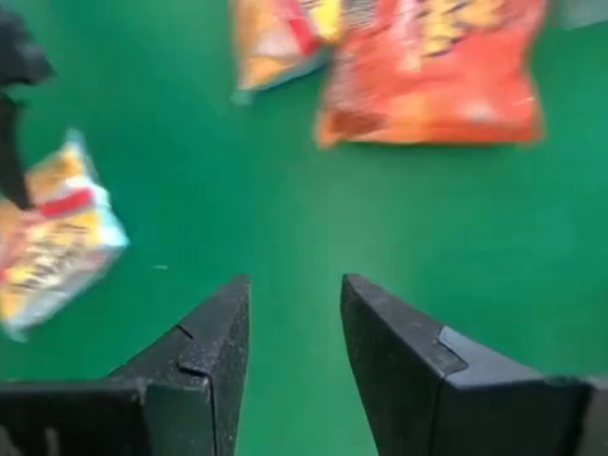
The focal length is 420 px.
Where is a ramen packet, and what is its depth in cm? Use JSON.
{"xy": [430, 84], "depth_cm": 23.9}
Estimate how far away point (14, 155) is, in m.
0.278
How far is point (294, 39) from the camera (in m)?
0.285
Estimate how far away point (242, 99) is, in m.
0.331
